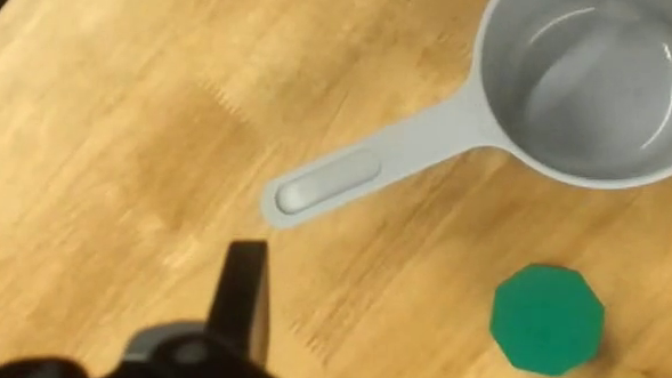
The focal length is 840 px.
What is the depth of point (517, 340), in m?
0.289
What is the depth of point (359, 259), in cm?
34.5
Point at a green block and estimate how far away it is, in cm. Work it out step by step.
Location: (545, 323)
Endpoints: (491, 313), (601, 327)
Size in the image = √((601 − 491)² + (327 − 313)²) = 111 px
Actual size ≈ 3.7 cm
Depth = focal length × actual size ÷ size in the image = 840 × 3.7 ÷ 111 = 28.0 cm
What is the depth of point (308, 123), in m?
0.354
